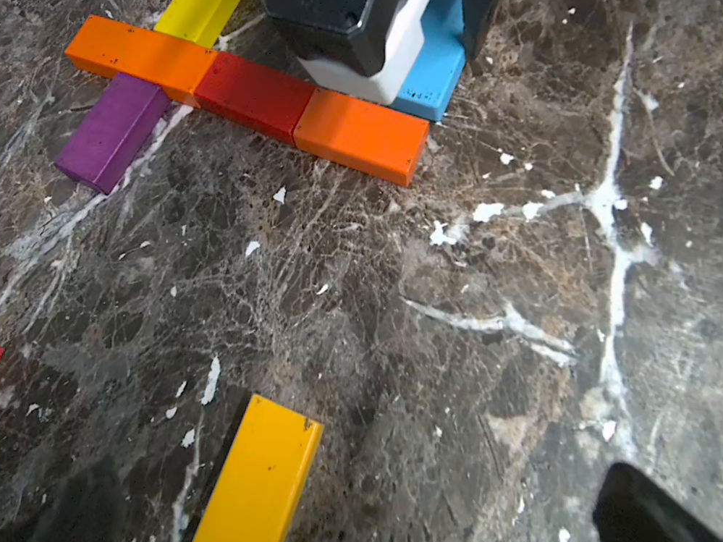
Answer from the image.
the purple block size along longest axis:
2 inches
